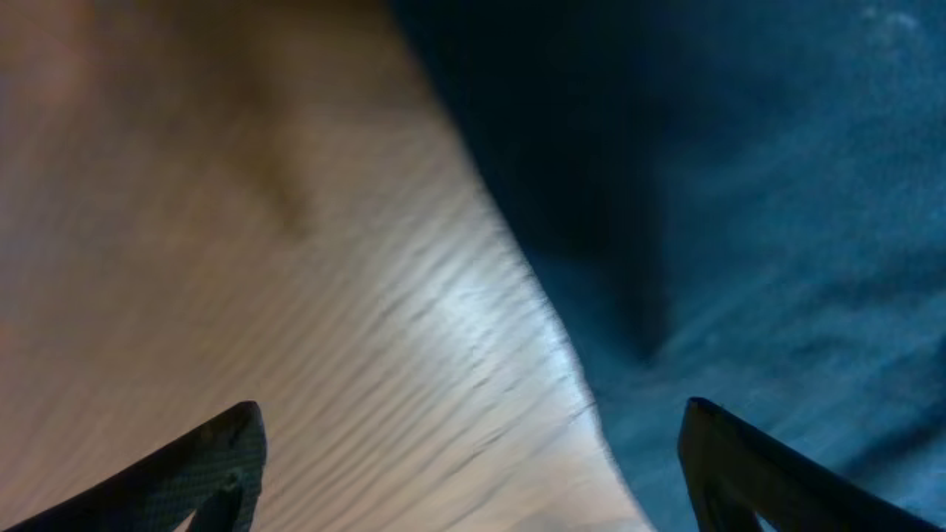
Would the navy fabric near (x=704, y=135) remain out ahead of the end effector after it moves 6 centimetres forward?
No.

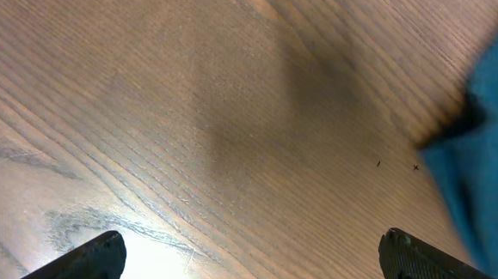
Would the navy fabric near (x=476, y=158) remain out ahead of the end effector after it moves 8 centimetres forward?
Yes.

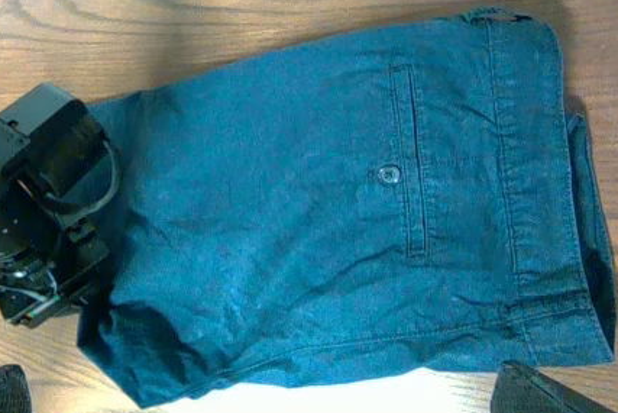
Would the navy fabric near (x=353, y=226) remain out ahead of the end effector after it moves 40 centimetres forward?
No.

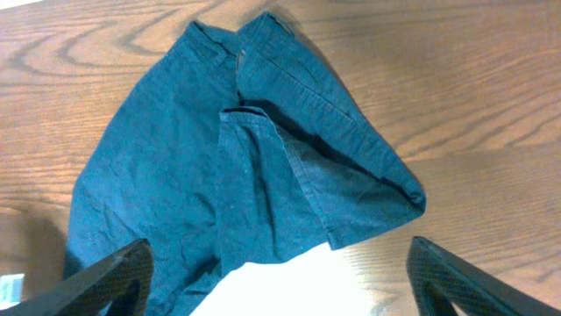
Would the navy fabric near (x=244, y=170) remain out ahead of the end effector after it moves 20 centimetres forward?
Yes.

